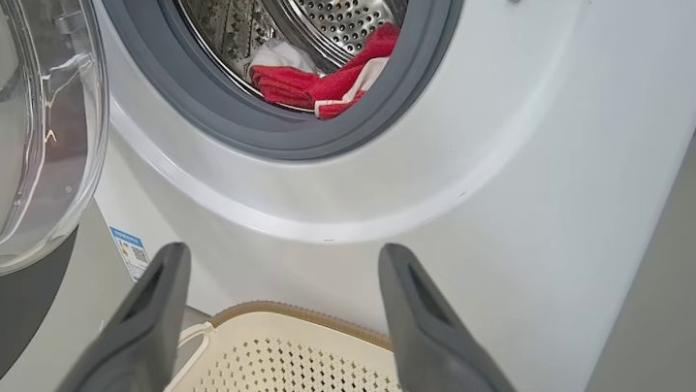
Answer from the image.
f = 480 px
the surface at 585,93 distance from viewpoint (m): 0.263
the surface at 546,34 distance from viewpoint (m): 0.267
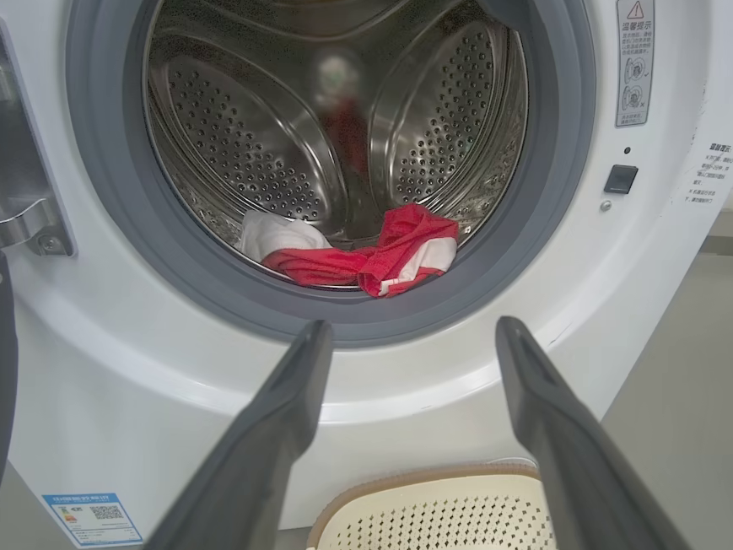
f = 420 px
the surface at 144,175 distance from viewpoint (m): 0.261
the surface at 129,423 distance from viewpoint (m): 0.349
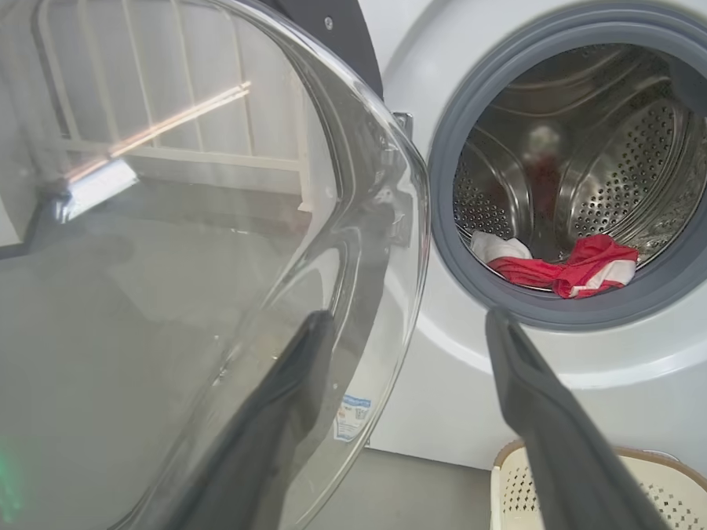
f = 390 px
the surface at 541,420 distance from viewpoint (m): 0.069
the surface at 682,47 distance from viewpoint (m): 0.262
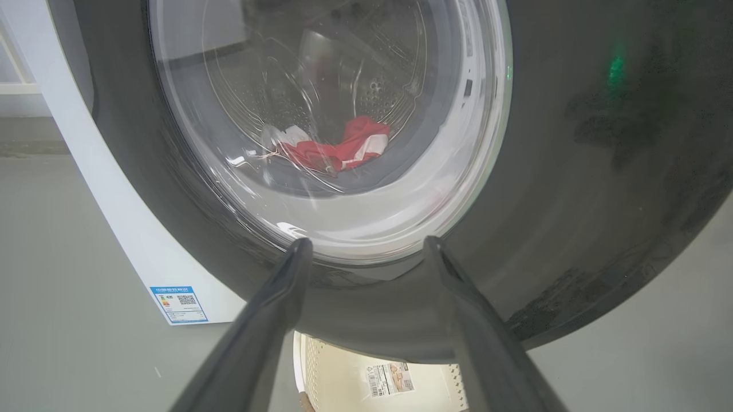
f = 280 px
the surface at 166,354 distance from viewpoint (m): 0.494
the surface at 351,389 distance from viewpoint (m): 0.463
